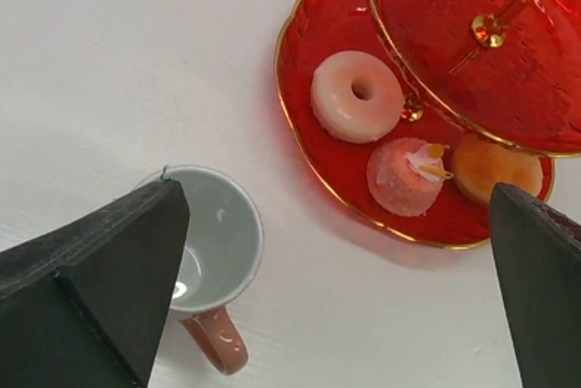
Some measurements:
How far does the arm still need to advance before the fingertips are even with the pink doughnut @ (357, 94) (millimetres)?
205 mm
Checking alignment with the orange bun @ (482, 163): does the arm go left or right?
right
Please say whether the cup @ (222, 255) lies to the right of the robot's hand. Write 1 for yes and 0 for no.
0
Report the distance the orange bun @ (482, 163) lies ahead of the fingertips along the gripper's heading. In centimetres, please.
16.4 cm
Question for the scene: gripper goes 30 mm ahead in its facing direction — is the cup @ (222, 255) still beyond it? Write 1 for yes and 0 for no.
1
